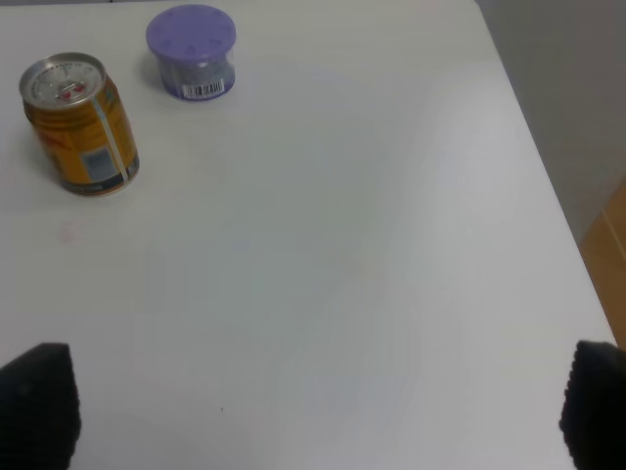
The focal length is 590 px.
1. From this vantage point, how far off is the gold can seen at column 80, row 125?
41.5 cm.
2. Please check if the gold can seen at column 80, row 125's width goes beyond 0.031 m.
Yes.
